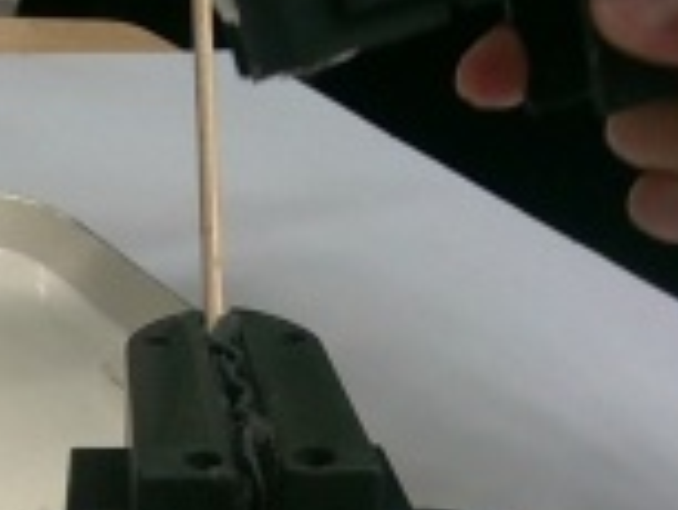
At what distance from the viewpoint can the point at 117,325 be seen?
30.3cm

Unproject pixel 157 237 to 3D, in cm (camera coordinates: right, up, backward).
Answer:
(-7.2, 0.7, -37.5)

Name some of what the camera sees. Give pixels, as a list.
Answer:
- thin wooden skewer (201, 99)

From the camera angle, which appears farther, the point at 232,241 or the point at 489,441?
the point at 232,241

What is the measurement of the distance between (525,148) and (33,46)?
0.49 meters

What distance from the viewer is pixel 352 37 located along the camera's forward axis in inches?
7.91

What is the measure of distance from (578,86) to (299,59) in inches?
3.00

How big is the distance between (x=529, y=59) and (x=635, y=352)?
26.8cm

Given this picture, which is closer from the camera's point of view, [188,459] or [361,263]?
[188,459]

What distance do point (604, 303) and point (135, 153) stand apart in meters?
0.25

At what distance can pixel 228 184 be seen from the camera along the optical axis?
0.45m

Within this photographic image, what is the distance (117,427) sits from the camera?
0.848 feet

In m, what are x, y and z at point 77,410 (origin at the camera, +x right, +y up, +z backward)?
(-0.072, -0.043, -0.258)

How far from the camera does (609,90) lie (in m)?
0.23

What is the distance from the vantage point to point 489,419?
0.36 m

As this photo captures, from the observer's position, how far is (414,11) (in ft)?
0.66

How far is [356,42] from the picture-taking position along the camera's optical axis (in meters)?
0.20

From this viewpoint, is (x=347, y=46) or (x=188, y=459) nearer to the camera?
(x=188, y=459)
